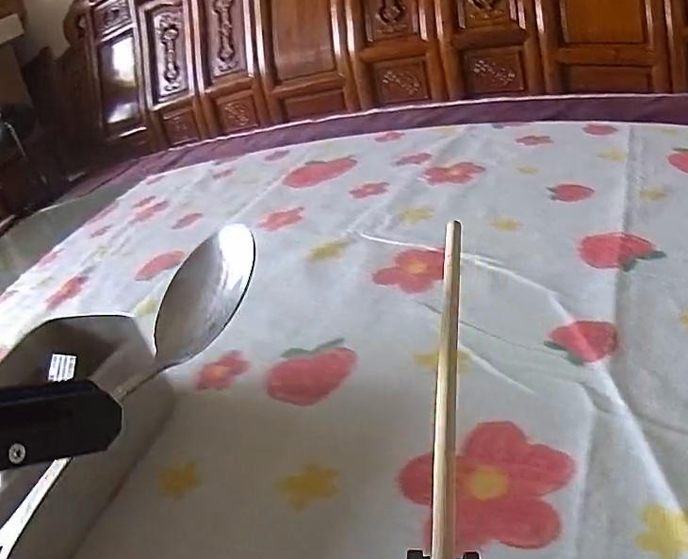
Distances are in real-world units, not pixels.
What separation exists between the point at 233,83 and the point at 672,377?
58.85 inches

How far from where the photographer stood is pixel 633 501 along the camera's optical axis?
7.09 inches

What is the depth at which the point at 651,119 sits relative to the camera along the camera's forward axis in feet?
2.872

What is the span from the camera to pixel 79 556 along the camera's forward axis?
0.777 feet

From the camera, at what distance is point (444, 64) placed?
4.056ft

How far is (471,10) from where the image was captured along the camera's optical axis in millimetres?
1167

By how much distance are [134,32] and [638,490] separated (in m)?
1.880

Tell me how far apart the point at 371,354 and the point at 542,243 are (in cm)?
14.0

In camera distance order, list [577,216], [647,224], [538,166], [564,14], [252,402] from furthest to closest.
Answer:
[564,14]
[538,166]
[577,216]
[647,224]
[252,402]

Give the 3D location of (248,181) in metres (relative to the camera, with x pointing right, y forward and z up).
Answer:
(-0.110, 0.659, 0.115)

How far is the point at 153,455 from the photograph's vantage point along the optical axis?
0.936 feet

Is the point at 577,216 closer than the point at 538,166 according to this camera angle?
Yes

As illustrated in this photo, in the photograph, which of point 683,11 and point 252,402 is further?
point 683,11

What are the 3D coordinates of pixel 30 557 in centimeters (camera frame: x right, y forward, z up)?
(-14.9, 21.5, -11.3)

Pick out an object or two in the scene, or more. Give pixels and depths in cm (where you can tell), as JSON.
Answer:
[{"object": "spoon", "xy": [207, 303], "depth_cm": 18.6}, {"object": "tray", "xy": [69, 510], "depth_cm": 24.1}, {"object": "wooden chopstick", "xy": [446, 378]}]

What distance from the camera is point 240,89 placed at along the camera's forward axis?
4.994ft

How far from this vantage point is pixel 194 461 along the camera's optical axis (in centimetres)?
27.2

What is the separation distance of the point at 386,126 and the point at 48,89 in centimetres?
148.8
